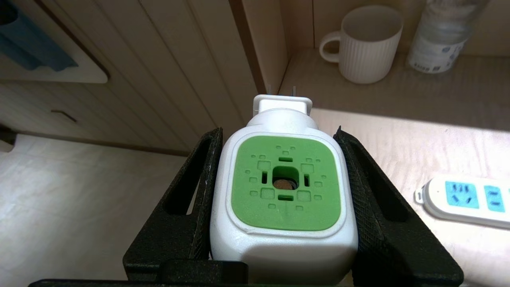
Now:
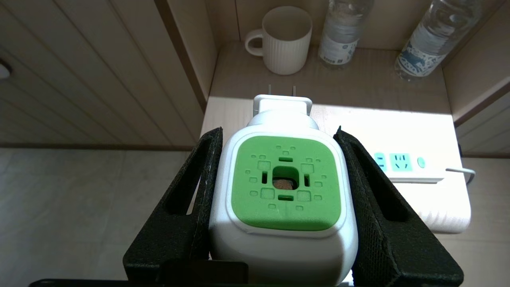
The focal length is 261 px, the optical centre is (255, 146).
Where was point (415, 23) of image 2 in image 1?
out of view
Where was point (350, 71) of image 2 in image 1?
[448, 82]
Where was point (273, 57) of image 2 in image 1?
[351, 63]
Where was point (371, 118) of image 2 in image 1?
[478, 141]
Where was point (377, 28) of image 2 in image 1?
[494, 29]
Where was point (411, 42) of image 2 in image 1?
out of view
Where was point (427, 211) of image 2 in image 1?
out of view
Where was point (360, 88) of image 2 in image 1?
[463, 103]
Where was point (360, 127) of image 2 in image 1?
[457, 151]
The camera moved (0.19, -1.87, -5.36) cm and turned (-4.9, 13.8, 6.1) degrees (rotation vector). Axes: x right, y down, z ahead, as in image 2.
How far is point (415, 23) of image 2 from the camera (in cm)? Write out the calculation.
Match in image 1: out of view, so can't triangulate
Depth by eye ~ 50.4 cm
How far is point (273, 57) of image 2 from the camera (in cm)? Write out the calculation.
Match in image 1: (351, 63)
Lens distortion: small
Without the rotation = (351, 63) rotated by (4.9, -13.8, -6.1) degrees = (276, 36)
Shift in y = 36 - 57 = -21 px
Pixels from centre = 36 - 146 = -110 px
Depth = (focal length * move down - pixels from centre * move ahead) / shift = (261 * (-1.87) - (-110) * (-5.36)) / (-21) = (-488.07 - 589.6) / (-21) = -1077.67 / (-21) = 51.3 cm
